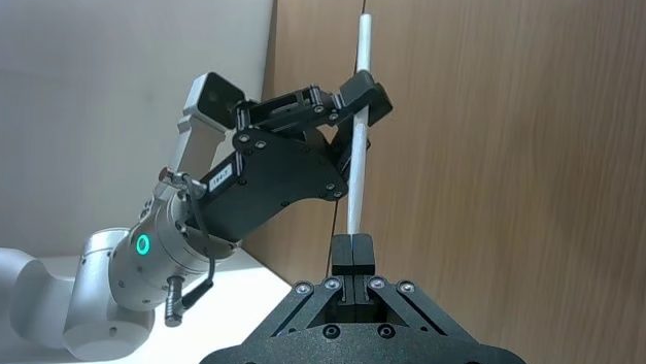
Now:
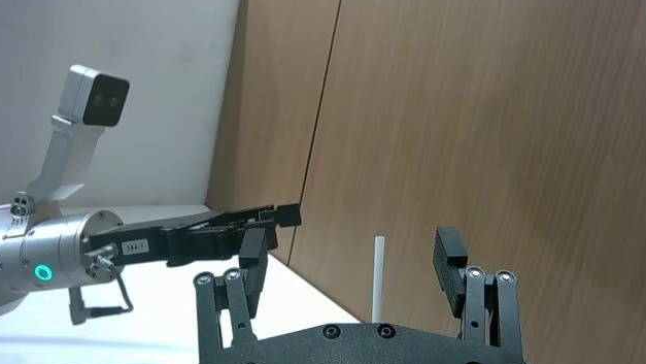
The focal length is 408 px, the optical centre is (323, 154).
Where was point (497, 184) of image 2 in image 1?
[534, 206]
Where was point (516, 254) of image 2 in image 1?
[564, 285]
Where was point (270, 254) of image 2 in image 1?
hidden
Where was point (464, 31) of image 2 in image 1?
[483, 49]
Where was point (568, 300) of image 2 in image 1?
[633, 339]
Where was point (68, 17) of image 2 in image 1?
[107, 73]
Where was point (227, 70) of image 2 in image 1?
hidden
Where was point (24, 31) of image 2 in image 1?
[68, 89]
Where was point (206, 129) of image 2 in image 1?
hidden
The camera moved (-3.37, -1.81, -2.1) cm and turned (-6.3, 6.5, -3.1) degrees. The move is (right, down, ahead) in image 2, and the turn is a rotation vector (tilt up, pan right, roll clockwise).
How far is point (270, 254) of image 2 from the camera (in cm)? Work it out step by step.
Match in image 1: hidden, so can't triangulate
Depth ≈ 85.3 cm
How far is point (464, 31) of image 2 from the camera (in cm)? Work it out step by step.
Match in image 1: (483, 49)
Lens distortion: small
With the camera's turn undone = (483, 49) rotated by (6.3, -6.5, 3.1) degrees = (443, 12)
Parallax in x = 443 − 464 = -21 px
Pixels from centre = 443 − 323 = 120 px
Depth = (focal length × move right − pixels from centre × move ahead) ÷ parallax = (408 × (-3.37) − 120 × (-2.1)) ÷ (-21) = (-1374.96 − (-252)) ÷ (-21) = -1122.96 ÷ (-21) = 53.5 cm
